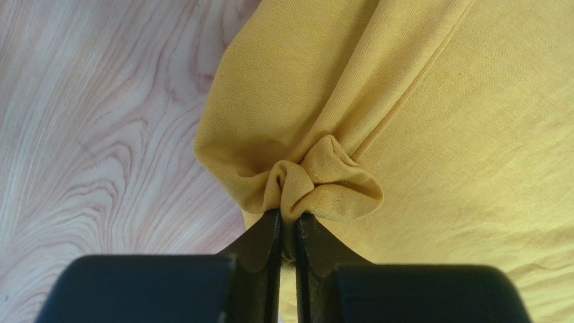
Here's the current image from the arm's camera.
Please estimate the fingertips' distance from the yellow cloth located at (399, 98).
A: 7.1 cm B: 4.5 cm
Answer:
A
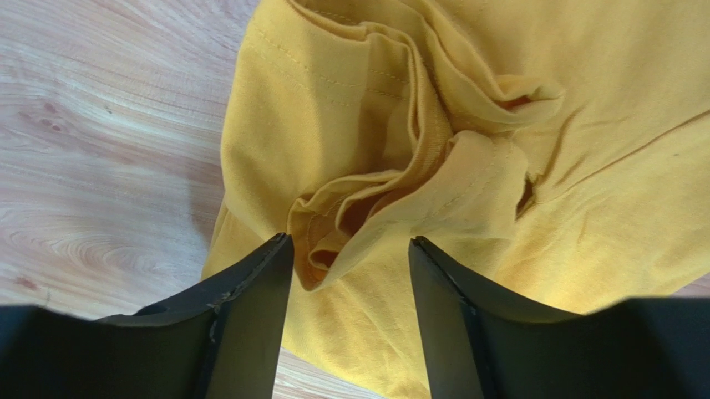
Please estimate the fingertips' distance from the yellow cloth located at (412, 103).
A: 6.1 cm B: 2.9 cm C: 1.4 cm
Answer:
A
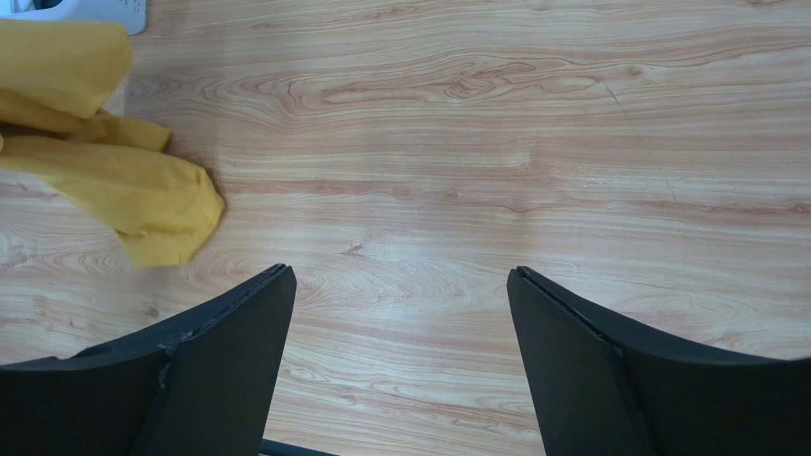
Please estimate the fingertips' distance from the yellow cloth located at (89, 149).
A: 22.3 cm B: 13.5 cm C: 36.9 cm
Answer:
C
